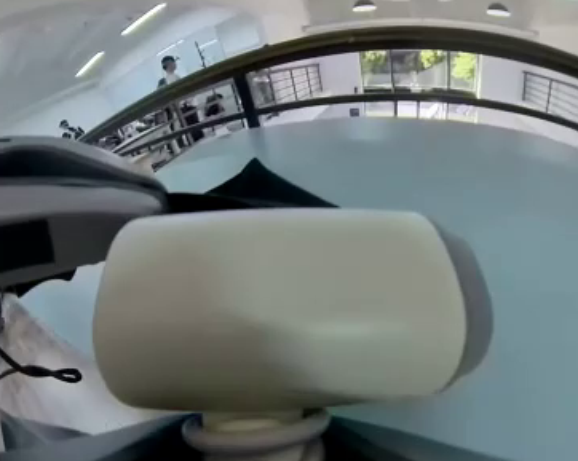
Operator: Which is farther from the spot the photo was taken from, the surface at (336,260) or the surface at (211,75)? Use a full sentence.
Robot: For the surface at (336,260) versus the surface at (211,75), the deeper object is the surface at (211,75).
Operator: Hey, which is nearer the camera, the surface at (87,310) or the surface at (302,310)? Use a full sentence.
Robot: Measured from the camera, the closer of the surface at (87,310) and the surface at (302,310) is the surface at (302,310).
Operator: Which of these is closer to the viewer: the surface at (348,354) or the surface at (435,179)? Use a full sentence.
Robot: Comparing how far the surface at (348,354) and the surface at (435,179) are from the camera, the nearer is the surface at (348,354).
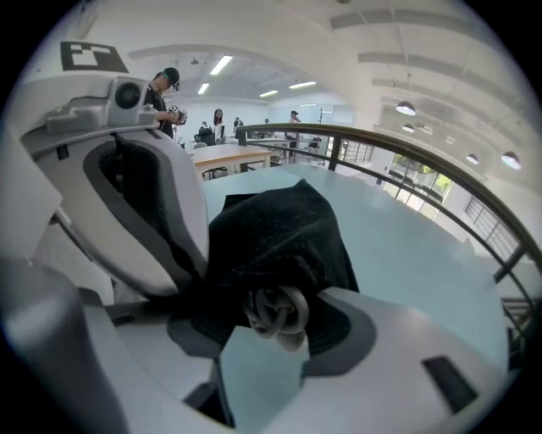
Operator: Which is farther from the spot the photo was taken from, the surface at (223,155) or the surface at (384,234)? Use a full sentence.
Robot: For the surface at (223,155) versus the surface at (384,234), the deeper object is the surface at (223,155).
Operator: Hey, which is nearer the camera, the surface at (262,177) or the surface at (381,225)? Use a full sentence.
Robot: Measured from the camera, the closer of the surface at (262,177) and the surface at (381,225) is the surface at (381,225).
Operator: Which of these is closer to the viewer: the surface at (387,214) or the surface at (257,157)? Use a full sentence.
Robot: Comparing how far the surface at (387,214) and the surface at (257,157) are from the camera, the nearer is the surface at (387,214).
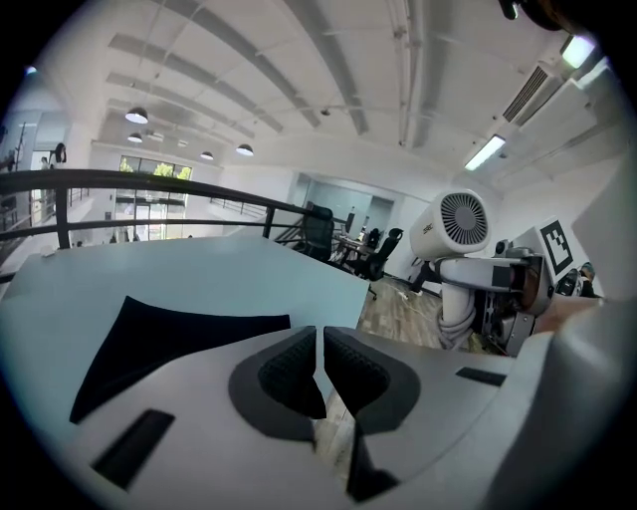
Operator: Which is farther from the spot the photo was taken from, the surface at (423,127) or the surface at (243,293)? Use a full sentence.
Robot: For the surface at (423,127) versus the surface at (243,293), the deeper object is the surface at (423,127).
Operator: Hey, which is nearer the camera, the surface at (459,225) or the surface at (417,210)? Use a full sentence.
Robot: Measured from the camera, the closer of the surface at (459,225) and the surface at (417,210) is the surface at (459,225).
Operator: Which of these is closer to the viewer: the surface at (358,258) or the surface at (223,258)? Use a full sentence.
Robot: Comparing how far the surface at (358,258) and the surface at (223,258) are from the camera, the nearer is the surface at (223,258).
